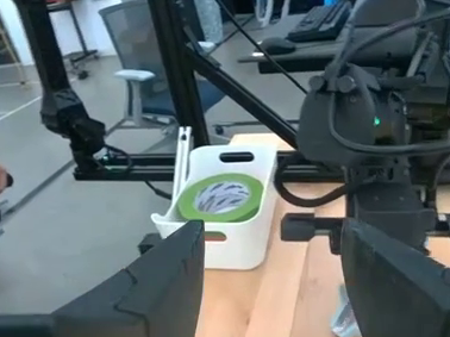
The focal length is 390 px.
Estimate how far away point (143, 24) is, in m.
2.391
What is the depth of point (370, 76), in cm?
30.3
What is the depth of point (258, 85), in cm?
349.3
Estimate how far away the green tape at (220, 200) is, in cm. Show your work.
Physical size ~ 11.7 cm
Edges: (179, 197), (261, 197)
Size in pixels = 261 - 179 = 82 px
Distance from the camera = focal length * physical size / size in pixels = 390 * 11.7 / 82 = 55.6 cm
